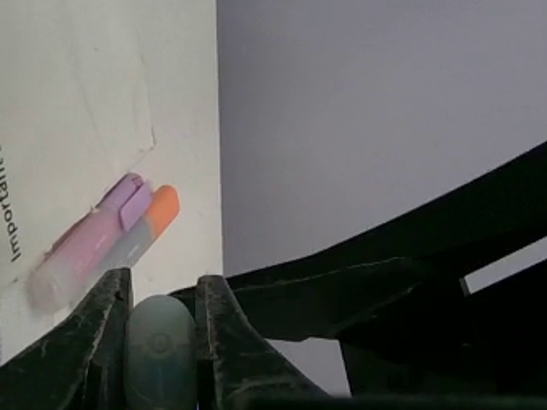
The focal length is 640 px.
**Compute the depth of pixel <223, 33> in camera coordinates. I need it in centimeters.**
61.0

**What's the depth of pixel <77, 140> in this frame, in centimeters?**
31.6

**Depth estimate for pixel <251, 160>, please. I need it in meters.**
0.623

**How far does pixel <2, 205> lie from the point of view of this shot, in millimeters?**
255

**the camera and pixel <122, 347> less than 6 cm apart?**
Nope

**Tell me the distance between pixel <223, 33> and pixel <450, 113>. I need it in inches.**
8.6

